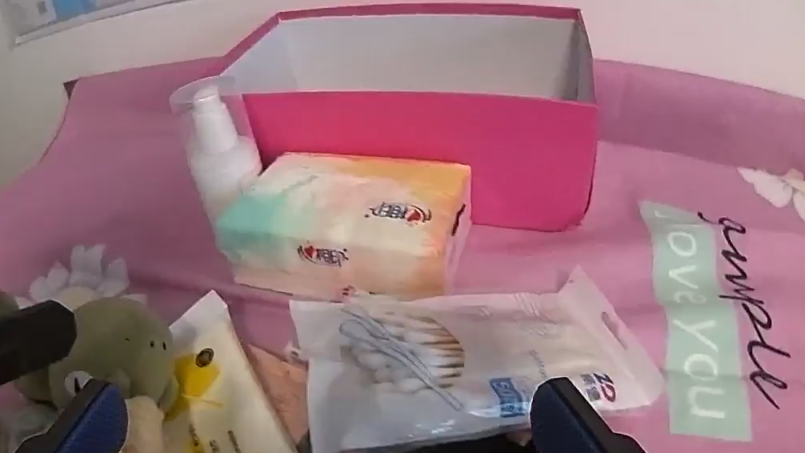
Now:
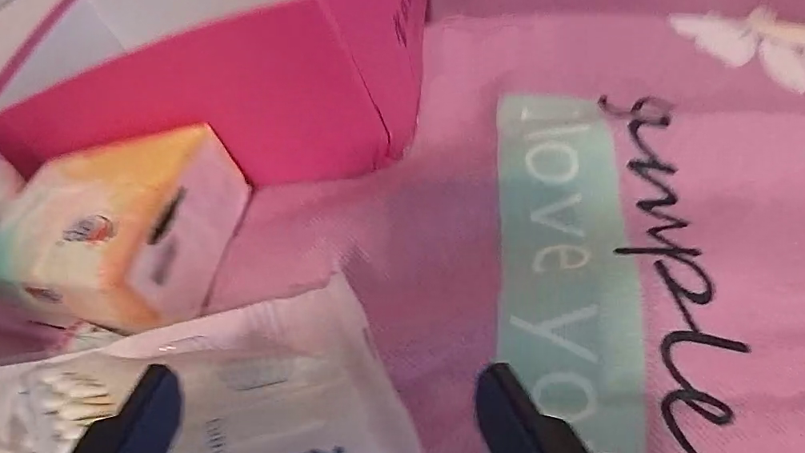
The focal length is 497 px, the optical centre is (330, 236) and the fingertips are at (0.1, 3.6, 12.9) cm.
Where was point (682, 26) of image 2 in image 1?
[746, 175]
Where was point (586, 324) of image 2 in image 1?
[710, 330]
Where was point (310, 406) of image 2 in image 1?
[583, 351]
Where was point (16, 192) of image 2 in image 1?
[261, 169]
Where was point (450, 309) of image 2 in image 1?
[631, 315]
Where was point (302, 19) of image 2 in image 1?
[581, 121]
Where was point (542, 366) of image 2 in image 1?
[691, 350]
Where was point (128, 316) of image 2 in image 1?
[419, 284]
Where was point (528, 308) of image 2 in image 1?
[681, 317]
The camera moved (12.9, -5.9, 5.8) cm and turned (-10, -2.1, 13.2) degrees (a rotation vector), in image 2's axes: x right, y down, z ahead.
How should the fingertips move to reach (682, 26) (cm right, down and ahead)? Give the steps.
In image 1: (746, 175)
Lens distortion: too large to triangulate
Depth: about 20.6 cm
Right of the camera: about 19.6 cm
Down from the camera: about -11.8 cm
From the fingertips = (right, down, depth) - fingertips = (19.6, -11.8, 20.6) - (0.1, 3.6, 12.9) = (19.5, -15.4, 7.7) cm
Would the fingertips close on that exact spot? no
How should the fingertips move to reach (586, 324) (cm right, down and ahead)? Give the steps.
In image 1: (710, 330)
Lens distortion: significant, but it mostly cancels in the depth
Corrected for the turn = (710, 330) rotated by (10, 2.1, -13.2) degrees = (740, 151)
Shift in y = 151 - 324 = -173 px
Pixels from centre = 151 - 236 = -85 px
Depth = (focal length * move down - pixels from centre * move ahead) / shift = (497 * (-5.9) - (-85) * 5.8) / (-173) = (-2932.3 - (-493)) / (-173) = -2439.3 / (-173) = 14.1 cm
Right of the camera: about 8.1 cm
Down from the camera: about 2.8 cm
From the fingertips = (right, down, depth) - fingertips = (8.1, 2.8, 14.1) - (0.1, 3.6, 12.9) = (8.0, -0.8, 1.2) cm
Would the fingertips close on that exact spot? no
